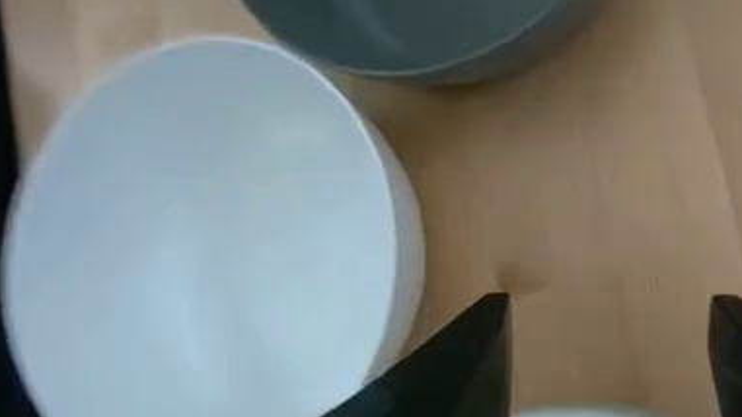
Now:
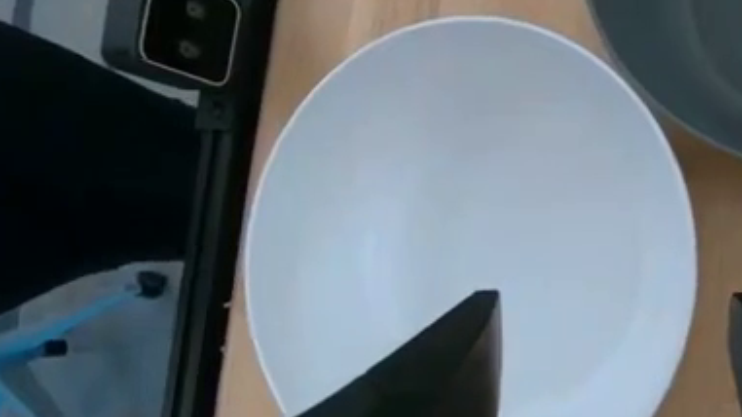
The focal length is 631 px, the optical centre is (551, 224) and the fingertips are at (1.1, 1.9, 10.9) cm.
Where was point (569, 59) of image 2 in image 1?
[250, 58]
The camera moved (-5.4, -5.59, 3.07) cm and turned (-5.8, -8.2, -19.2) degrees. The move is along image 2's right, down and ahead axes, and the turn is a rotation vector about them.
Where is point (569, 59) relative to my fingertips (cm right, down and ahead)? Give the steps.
Match in image 1: (250, 58)
Lens distortion: small
Corrected for the turn = (250, 58) rotated by (5.8, 8.2, 19.2) degrees = (423, -77)
Shift in x = 423 − 569 = -146 px
Pixels from centre = 423 − 551 = -128 px
Depth = (focal length × move right − pixels from centre × move ahead) / shift = (631 × (-5.4) − (-128) × 3.07) / (-146) = (-3407.4 − (-392.96)) / (-146) = -3014.44 / (-146) = 20.6 cm
Right of the camera = (x − centre x) × depth / focal length = (569 − 551) × 20.6 / 631 = 0.6 cm
Down from the camera = (y − centre y) × depth / focal length = (59 − 224) × 20.6 / 631 = -5.4 cm
From the fingertips = (right, down, depth) − fingertips = (0.6, -5.4, 20.6) − (1.1, 1.9, 10.9) = (-0.5, -7.3, 9.7) cm
Between the fingers? no
